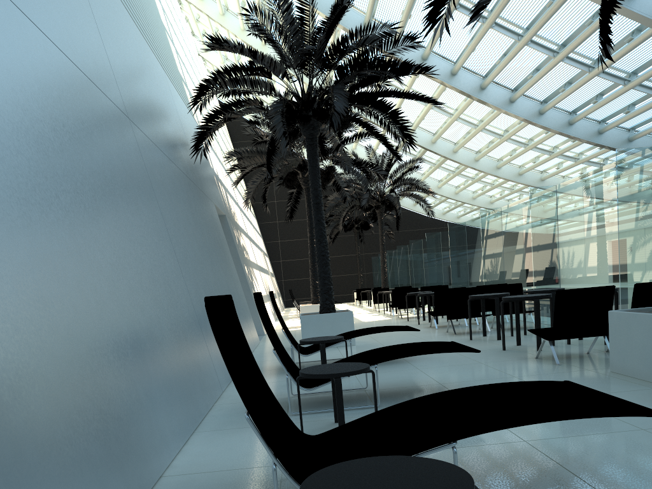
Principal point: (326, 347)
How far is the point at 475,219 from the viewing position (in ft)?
49.4

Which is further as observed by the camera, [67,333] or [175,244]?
[175,244]

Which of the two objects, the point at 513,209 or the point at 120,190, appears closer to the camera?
the point at 120,190

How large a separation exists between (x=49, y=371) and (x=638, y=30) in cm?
1414

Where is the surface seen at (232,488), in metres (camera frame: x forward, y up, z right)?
(3.32, -0.84, -0.56)

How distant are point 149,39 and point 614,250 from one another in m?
8.93

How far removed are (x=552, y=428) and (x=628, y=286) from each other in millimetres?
4708

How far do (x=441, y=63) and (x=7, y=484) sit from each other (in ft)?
56.7

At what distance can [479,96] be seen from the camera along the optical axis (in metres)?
16.4

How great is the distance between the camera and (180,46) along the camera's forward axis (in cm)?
1739

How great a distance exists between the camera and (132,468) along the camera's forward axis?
3.23 m

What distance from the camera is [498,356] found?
7.62 metres

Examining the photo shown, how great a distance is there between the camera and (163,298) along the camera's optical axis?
5202 mm

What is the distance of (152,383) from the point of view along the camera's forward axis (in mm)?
4086

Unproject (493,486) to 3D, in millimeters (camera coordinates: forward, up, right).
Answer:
(3014, -751, 907)

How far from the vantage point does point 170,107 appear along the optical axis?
1016 centimetres

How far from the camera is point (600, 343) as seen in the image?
7.99m

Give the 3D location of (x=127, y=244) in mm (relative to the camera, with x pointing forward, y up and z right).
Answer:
(4572, 848, -1639)

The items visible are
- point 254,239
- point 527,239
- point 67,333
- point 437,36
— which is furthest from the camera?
point 254,239

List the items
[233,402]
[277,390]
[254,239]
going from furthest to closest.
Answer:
1. [254,239]
2. [277,390]
3. [233,402]

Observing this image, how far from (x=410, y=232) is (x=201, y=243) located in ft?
92.6

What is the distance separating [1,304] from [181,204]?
5.92 metres

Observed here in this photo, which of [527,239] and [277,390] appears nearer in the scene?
[277,390]
